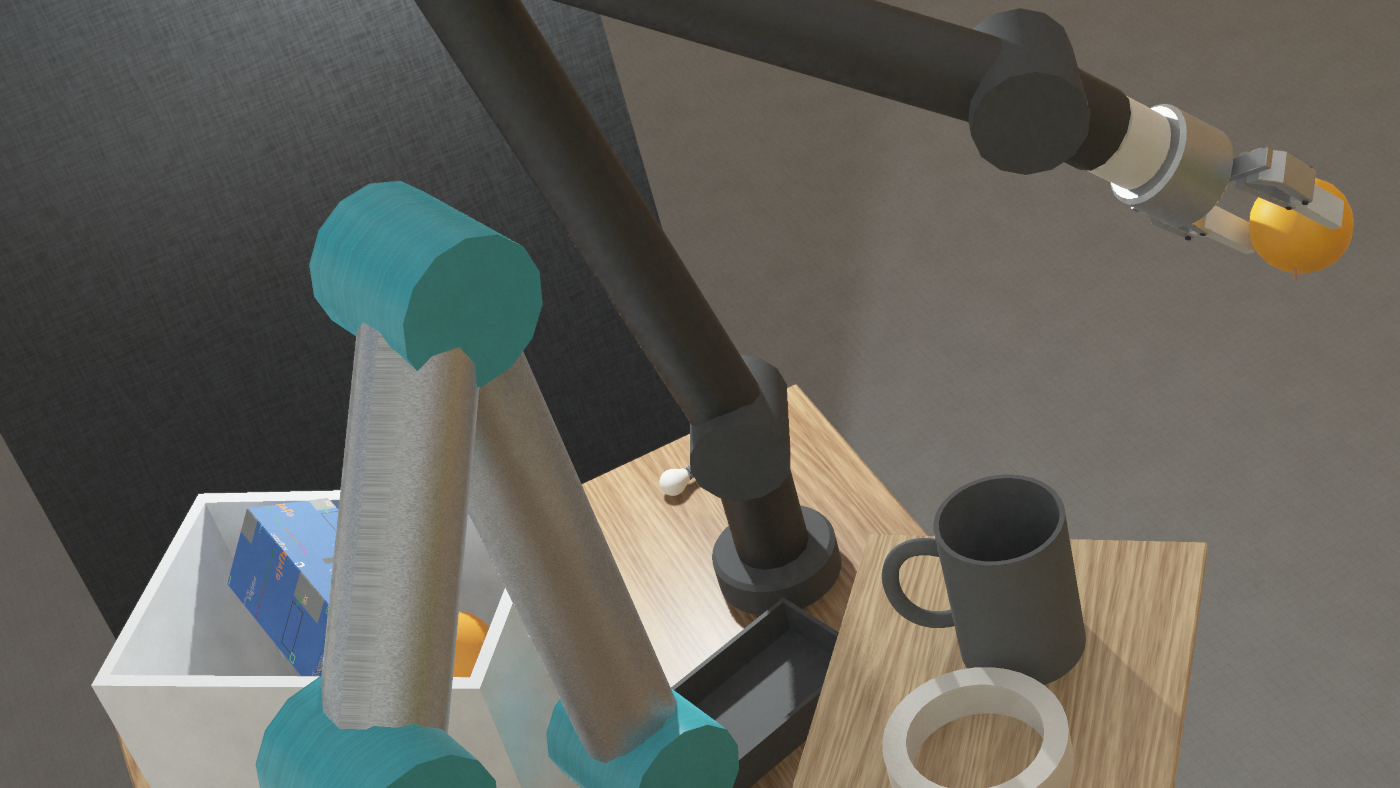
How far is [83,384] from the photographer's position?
209.8 centimetres

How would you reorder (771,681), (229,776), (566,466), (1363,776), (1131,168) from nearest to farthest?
(566,466) → (1131,168) → (229,776) → (771,681) → (1363,776)

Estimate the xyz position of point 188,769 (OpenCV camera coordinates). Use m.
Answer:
(-0.373, 0.274, 1.583)

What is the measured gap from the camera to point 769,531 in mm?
1723

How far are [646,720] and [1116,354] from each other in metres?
1.896

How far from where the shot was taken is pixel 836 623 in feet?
5.686

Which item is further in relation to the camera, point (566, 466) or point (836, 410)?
point (836, 410)

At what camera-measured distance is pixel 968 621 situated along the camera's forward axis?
1221mm

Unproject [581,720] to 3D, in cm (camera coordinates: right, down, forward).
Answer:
(-7.6, 20.9, 139.2)

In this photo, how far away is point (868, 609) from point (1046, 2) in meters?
2.840

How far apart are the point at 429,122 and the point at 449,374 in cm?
98.9

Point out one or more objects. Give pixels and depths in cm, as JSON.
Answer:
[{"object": "mug", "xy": [1004, 596], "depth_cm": 119.3}]

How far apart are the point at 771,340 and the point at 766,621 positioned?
1682 millimetres

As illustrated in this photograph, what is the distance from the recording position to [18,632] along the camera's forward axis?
324.0 cm

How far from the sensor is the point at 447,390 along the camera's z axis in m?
1.156

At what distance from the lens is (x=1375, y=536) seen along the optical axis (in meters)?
2.765

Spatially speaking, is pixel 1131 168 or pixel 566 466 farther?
pixel 1131 168

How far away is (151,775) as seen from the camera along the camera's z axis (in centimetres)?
159.8
